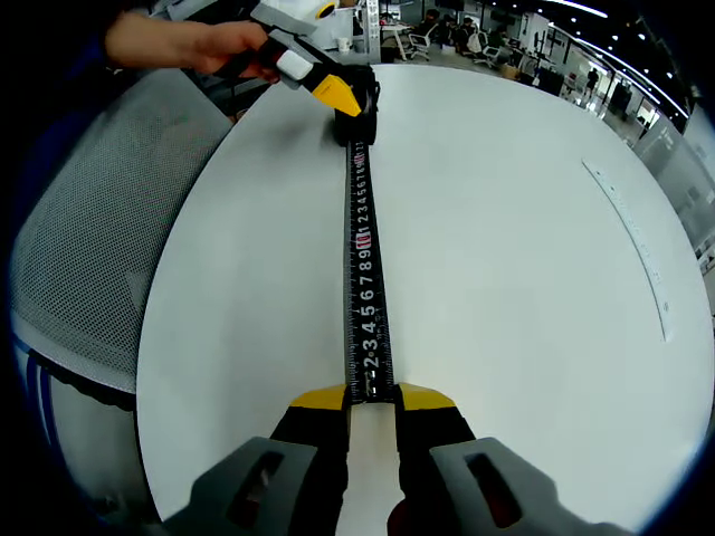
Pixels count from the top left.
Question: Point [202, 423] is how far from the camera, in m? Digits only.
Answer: 0.115

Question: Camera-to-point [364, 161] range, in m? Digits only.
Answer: 0.201

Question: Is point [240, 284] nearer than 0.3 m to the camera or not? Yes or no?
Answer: Yes

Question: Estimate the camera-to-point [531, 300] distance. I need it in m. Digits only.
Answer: 0.144

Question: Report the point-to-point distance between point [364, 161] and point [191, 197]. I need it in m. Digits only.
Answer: 0.217

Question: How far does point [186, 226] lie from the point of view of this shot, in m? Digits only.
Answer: 0.201

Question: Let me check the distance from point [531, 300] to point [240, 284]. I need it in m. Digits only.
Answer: 0.220

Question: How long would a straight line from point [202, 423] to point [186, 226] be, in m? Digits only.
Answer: 0.200

